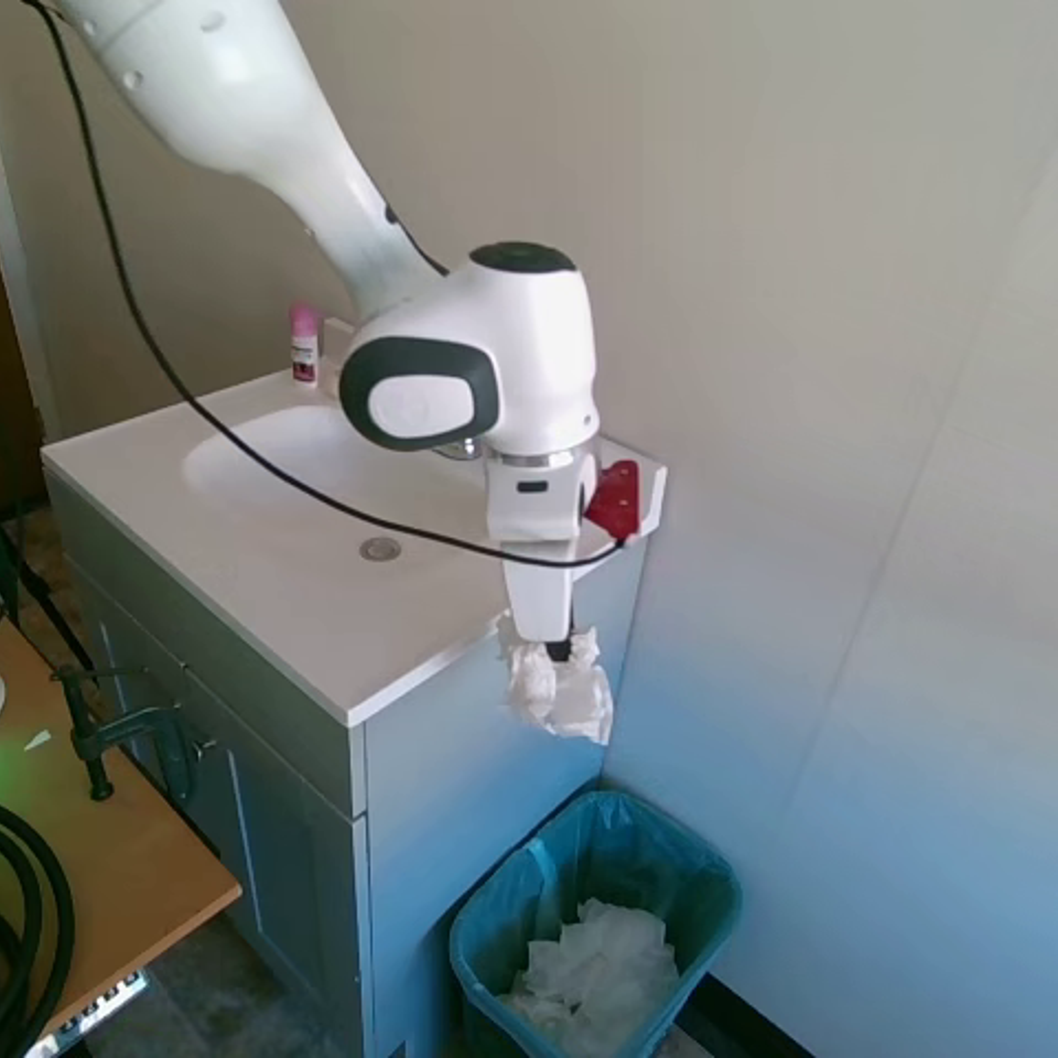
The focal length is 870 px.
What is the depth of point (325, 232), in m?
0.640
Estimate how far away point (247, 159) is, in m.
0.541
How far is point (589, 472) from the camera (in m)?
0.614
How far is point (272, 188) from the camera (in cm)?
60.7
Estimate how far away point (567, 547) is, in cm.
59.0
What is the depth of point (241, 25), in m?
0.476
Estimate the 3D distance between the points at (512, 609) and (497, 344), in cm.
18.3
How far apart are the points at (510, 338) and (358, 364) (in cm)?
10.2
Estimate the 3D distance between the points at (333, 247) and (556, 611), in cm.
31.6
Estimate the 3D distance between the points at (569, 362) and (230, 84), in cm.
26.1
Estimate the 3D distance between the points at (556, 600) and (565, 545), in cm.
4.0
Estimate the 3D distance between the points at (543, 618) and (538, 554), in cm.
4.8
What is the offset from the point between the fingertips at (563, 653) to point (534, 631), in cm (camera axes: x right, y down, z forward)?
-3.8, -3.5, -13.4
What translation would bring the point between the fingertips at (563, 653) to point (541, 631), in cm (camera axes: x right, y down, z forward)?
-3.3, -3.5, -13.6
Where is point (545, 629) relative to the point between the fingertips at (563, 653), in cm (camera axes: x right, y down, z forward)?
-3.0, -3.7, -13.7
